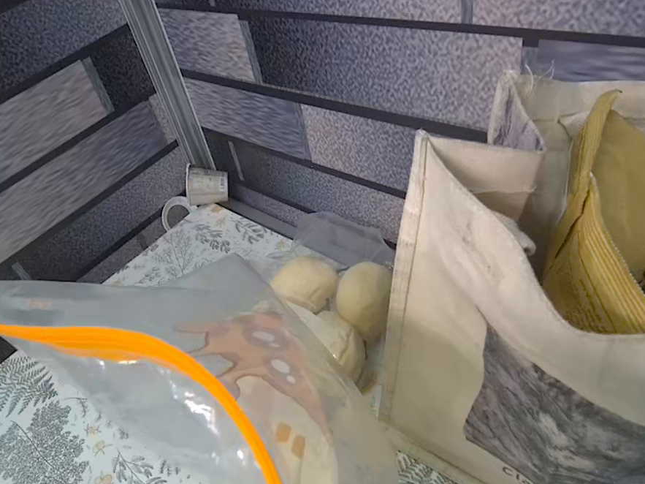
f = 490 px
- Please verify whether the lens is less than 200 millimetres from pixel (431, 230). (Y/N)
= N.
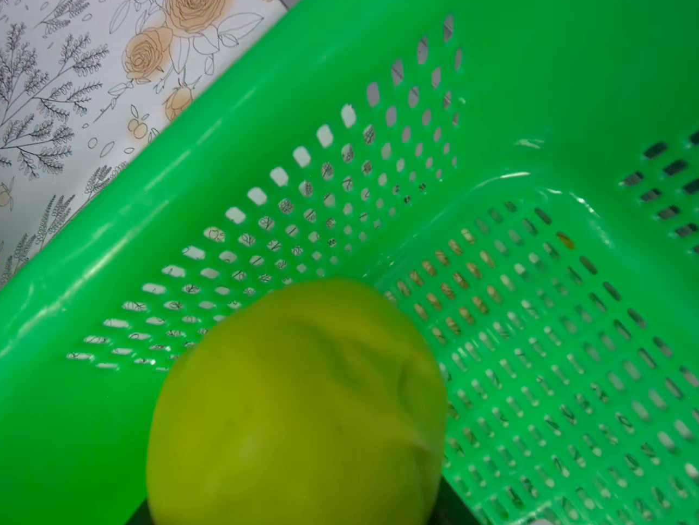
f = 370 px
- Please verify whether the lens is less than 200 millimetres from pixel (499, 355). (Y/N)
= Y.
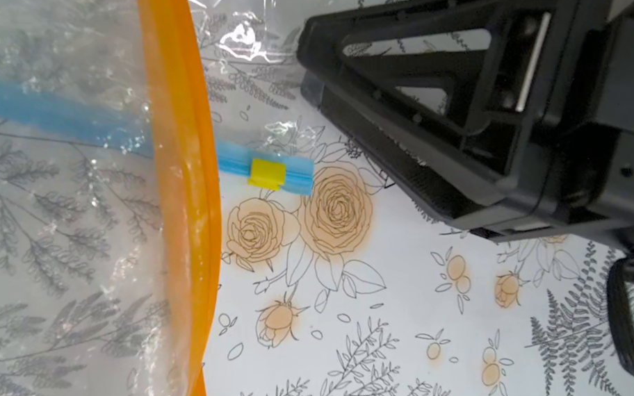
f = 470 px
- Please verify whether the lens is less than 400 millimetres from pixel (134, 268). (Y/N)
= Y.
